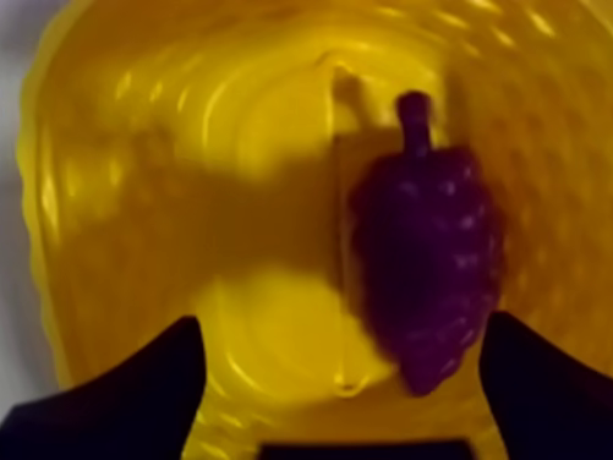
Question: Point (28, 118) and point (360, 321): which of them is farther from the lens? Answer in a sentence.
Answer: Point (360, 321) is the more distant one.

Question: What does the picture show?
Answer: A toy bunch of purple grapes lies in a yellow basket, with dark gripper parts at the bottom edge of the view.

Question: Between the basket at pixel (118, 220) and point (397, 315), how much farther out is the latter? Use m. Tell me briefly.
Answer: Roughly 0.03 m farther from the camera.

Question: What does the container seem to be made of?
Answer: shiny plastic

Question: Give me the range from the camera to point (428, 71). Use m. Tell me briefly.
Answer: Roughly 0.21 m from the viewpoint.

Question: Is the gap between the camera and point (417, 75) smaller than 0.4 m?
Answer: yes

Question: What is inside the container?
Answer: a toy bunch of grapes

